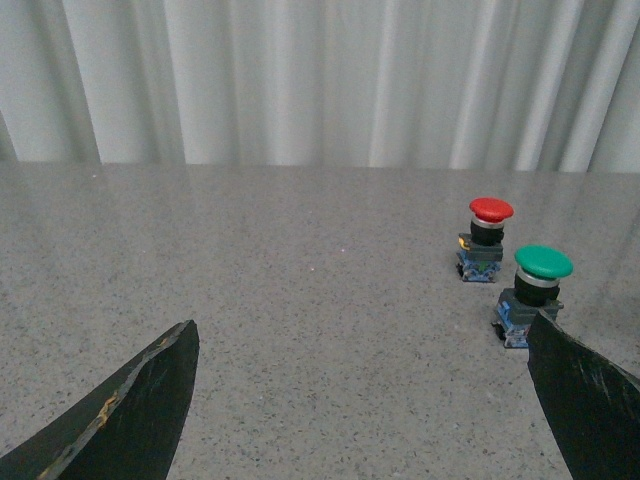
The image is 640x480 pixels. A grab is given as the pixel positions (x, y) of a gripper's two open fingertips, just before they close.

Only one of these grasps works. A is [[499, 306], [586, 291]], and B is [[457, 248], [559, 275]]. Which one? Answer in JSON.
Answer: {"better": "A", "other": "misses"}

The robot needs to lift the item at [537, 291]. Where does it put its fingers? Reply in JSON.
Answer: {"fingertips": [[498, 275], [573, 312]]}

